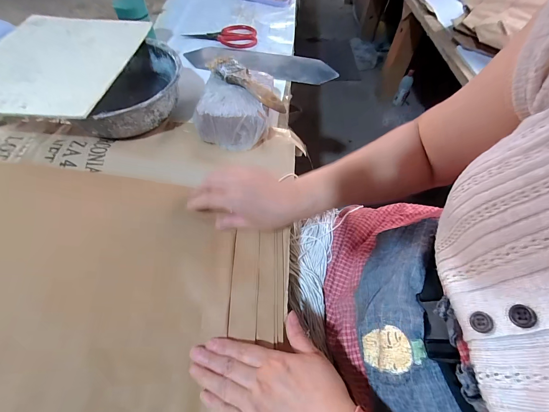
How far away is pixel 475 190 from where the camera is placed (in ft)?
0.647

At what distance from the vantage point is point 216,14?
740 millimetres

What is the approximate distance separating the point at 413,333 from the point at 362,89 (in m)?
1.848

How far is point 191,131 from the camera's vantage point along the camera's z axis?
1.506ft

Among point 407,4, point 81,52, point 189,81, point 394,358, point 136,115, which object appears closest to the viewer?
point 394,358

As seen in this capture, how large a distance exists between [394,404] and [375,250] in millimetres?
161

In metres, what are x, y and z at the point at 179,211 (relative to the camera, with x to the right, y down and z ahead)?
(-0.125, 0.007, 0.341)

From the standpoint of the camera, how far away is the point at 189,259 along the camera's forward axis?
321 mm

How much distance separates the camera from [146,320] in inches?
11.02

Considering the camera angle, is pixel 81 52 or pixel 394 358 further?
pixel 81 52

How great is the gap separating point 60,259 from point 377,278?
0.356 metres

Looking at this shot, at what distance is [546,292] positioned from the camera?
14.7cm

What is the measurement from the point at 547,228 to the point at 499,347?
0.078m

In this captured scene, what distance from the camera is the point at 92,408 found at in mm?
223

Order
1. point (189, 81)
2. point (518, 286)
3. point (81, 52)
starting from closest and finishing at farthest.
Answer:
1. point (518, 286)
2. point (81, 52)
3. point (189, 81)

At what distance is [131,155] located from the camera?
16.50 inches

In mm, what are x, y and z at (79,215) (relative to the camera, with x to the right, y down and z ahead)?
(-235, 12, 314)

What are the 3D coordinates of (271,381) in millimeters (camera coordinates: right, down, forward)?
(-2, 157, 234)

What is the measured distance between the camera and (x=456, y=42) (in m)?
0.906

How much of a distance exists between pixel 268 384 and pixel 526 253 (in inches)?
8.64

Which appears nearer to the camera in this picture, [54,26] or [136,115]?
[136,115]

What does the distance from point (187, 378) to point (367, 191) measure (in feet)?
0.958
